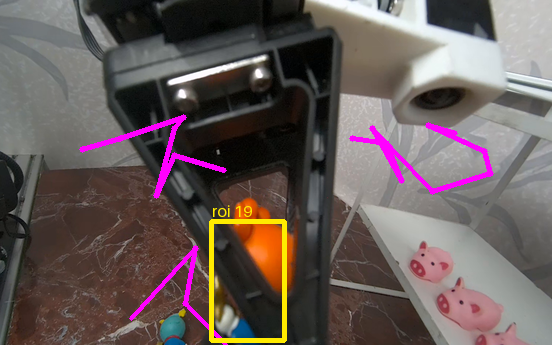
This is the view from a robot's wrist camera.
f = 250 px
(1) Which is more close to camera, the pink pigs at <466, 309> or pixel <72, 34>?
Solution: The pink pigs at <466, 309>
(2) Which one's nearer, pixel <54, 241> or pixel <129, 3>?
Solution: Pixel <129, 3>
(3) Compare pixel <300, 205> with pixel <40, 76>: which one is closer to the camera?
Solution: Pixel <300, 205>
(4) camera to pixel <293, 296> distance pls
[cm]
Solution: 6.5 cm
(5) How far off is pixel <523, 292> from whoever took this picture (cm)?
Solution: 32.1 cm
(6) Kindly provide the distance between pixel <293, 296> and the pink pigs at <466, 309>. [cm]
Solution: 24.7 cm
